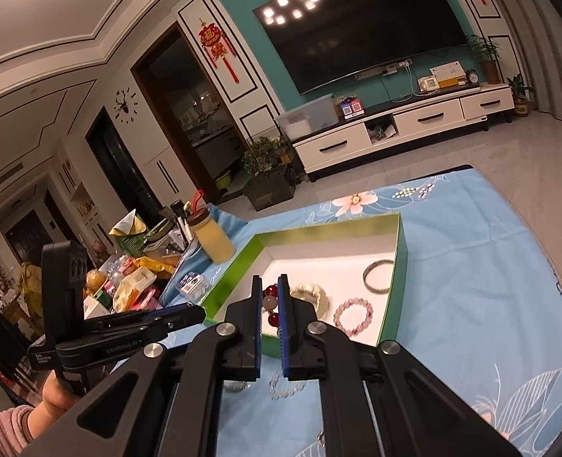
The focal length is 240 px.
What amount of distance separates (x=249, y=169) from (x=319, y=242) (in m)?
1.905

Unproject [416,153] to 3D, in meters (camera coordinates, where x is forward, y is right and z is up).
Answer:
(1.545, 1.043, 0.561)

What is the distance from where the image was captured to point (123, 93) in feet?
7.232

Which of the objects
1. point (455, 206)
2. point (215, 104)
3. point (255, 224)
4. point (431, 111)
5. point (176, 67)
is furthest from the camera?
point (215, 104)

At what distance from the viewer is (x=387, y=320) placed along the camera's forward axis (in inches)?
7.67

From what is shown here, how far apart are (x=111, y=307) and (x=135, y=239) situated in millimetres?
269

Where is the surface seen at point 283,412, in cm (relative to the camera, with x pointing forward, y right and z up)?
(21.4, 0.5, -21.2)

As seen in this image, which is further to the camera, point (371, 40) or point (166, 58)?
point (166, 58)

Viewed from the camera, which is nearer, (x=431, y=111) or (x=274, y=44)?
(x=431, y=111)

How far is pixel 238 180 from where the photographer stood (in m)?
3.327

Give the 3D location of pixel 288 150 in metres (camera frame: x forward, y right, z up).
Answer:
(2.011, 0.069, 0.677)

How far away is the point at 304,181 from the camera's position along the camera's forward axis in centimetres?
210.6

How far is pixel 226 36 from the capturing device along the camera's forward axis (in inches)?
63.66

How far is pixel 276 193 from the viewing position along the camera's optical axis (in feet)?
6.364

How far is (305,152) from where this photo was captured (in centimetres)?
184.2

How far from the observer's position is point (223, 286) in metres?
0.385

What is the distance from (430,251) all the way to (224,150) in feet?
12.082

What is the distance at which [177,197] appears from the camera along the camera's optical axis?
9.712ft

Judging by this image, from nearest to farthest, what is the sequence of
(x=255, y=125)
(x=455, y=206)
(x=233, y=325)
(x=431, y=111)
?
1. (x=233, y=325)
2. (x=455, y=206)
3. (x=431, y=111)
4. (x=255, y=125)

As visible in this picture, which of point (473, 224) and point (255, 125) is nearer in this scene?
point (473, 224)

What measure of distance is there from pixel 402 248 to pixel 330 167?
171.9cm

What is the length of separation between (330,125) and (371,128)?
0.328 metres

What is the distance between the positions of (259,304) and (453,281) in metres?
0.279
